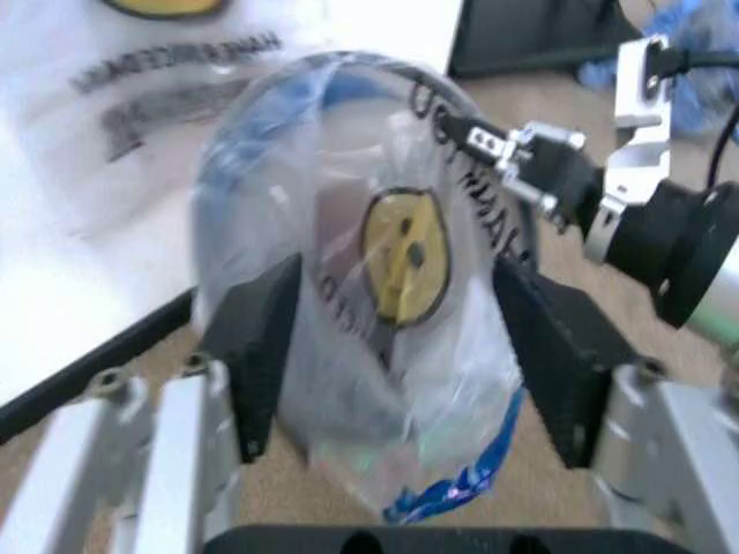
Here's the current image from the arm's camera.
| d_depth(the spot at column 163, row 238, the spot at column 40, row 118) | 18 cm |
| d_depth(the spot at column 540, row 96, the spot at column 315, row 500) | 53 cm |
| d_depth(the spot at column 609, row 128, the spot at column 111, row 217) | 58 cm |
